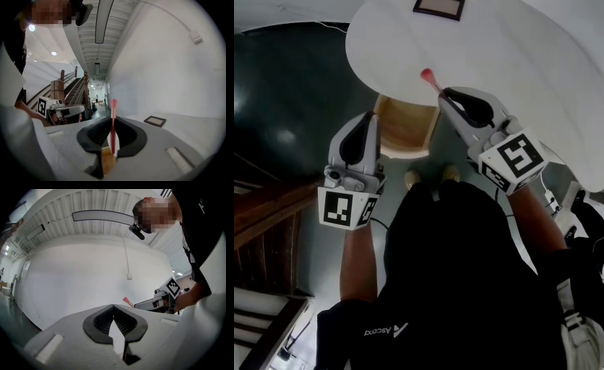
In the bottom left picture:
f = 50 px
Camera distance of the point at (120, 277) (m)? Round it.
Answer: 0.92m, roughly.
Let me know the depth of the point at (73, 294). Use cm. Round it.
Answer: 69cm, roughly.
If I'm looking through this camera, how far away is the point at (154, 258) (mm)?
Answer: Estimated at 1350mm.
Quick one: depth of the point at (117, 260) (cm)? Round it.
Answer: Maybe 103cm.
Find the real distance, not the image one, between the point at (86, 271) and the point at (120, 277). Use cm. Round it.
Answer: Looks like 60cm.
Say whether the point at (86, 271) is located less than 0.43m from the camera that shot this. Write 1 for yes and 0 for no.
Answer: 0
